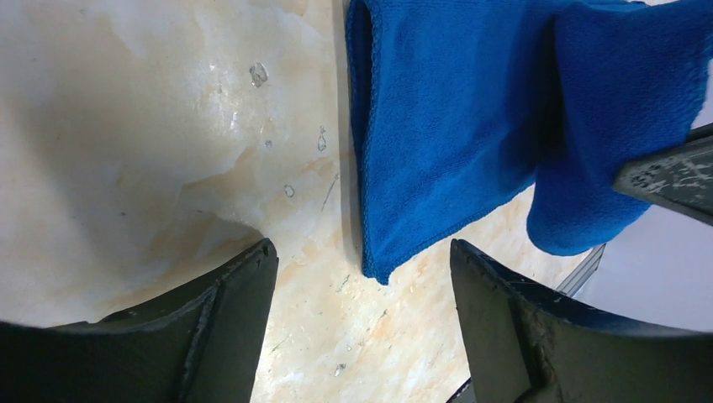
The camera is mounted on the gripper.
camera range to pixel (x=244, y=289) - 108 mm
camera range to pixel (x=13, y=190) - 91 mm
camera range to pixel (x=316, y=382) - 208 mm
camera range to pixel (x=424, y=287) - 257 mm
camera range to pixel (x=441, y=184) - 212 mm
